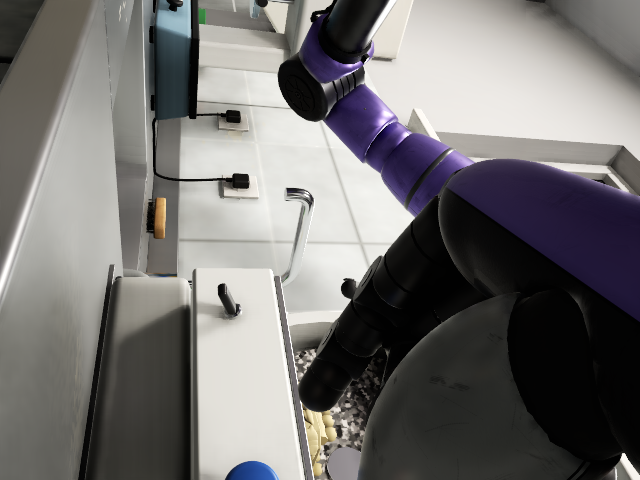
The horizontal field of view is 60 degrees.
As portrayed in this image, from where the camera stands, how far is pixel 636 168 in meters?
1.860

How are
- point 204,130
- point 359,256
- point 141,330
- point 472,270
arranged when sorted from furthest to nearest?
point 204,130 > point 359,256 > point 141,330 > point 472,270

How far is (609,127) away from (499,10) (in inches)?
46.33

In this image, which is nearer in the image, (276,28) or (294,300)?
(294,300)

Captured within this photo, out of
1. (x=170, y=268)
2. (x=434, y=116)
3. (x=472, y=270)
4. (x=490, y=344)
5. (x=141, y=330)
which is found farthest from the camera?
(x=434, y=116)

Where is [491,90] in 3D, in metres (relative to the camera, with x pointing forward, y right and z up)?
(2.066, 0.642, 0.560)

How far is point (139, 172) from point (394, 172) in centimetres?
48.1

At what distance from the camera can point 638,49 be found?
2498 millimetres

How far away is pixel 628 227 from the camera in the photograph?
120 millimetres

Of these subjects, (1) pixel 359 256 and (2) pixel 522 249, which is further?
(1) pixel 359 256

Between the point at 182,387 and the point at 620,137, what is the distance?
6.580 feet

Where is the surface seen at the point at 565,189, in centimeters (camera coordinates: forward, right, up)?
(14.8, 6.6, 1.4)

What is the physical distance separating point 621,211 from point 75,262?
0.963 ft

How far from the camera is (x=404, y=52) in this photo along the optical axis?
219.2 cm

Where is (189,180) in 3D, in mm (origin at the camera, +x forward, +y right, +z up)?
(1278, -302, 138)

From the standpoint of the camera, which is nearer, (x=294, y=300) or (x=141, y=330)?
(x=141, y=330)

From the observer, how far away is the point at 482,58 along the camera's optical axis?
7.553 feet

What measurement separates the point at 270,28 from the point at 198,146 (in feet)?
2.678

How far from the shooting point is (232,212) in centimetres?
125.3

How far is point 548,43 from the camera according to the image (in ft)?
8.576

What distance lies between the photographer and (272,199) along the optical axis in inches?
51.80

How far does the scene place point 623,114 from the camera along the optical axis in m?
2.127

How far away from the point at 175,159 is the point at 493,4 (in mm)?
2296
